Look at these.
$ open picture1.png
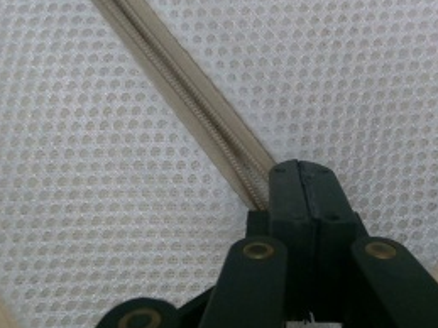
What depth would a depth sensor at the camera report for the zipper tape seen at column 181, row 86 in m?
0.118
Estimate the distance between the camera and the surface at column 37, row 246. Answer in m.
0.117
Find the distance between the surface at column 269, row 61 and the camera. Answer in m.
0.115
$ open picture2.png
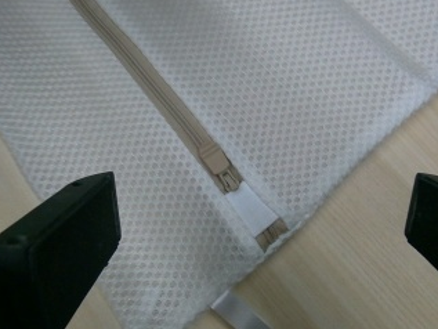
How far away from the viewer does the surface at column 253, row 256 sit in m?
0.144
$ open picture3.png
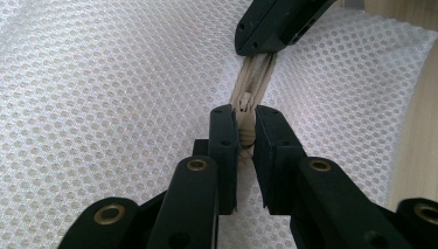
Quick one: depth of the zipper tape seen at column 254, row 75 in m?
0.125
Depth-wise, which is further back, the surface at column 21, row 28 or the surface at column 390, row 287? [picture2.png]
surface at column 21, row 28
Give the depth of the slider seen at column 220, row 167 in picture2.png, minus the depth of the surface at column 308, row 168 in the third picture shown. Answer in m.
0.091
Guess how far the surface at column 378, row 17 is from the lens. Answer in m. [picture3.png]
0.124
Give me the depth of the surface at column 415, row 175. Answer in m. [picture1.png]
0.105
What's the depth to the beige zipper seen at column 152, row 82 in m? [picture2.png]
0.163
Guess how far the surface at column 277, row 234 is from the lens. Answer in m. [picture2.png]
0.145
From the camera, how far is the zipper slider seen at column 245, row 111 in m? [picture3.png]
0.107
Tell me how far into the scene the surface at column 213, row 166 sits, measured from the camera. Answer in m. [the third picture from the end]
0.112
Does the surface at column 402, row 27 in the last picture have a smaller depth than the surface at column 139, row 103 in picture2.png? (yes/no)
yes
